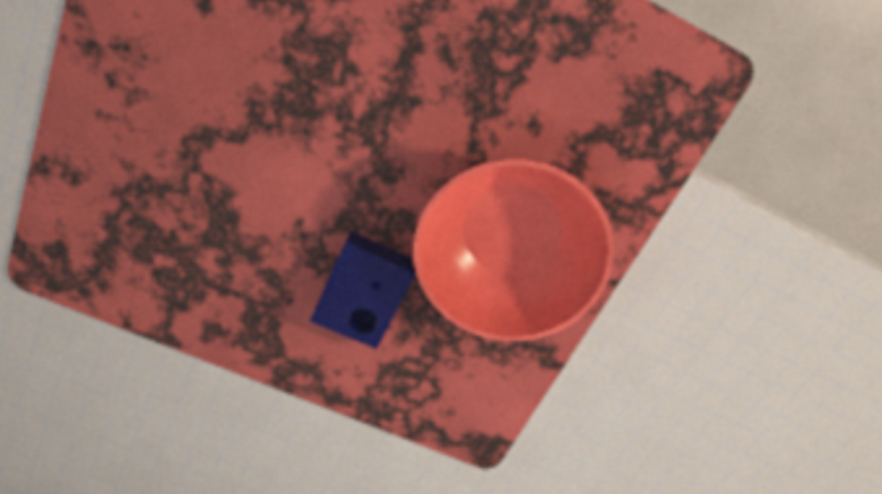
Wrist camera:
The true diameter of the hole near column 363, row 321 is 2 cm.
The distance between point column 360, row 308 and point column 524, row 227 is 12 cm.
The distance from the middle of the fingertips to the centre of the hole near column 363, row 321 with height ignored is 18 cm.
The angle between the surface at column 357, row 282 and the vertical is 90 degrees.
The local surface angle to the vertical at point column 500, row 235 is 90 degrees.
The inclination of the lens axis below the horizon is 65 degrees.
